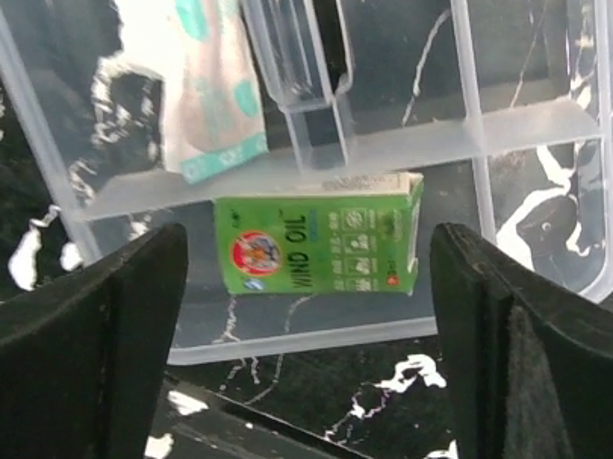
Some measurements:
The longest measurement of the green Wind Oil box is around 58 millimetres.
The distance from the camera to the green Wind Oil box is 169 millimetres.
